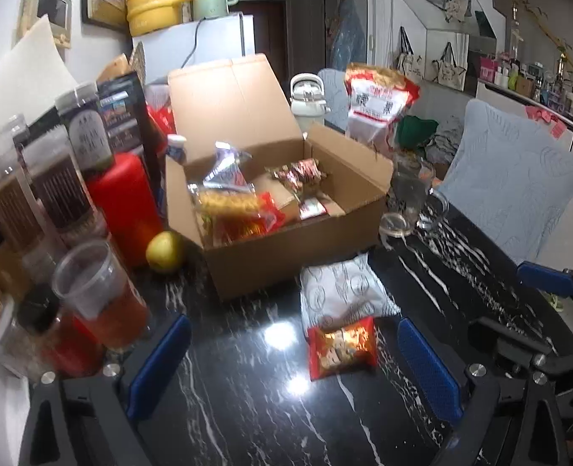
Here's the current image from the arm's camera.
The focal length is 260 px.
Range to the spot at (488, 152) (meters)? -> Approx. 0.570 m.
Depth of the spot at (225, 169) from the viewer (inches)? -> Approx. 14.1 in.
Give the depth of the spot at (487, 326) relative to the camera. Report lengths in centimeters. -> Approx. 9.4 cm.
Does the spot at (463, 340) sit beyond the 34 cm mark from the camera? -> Nope.
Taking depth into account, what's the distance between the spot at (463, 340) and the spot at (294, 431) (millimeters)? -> Approx. 213 mm.
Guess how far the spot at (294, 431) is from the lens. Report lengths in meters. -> Approx. 0.180 m.
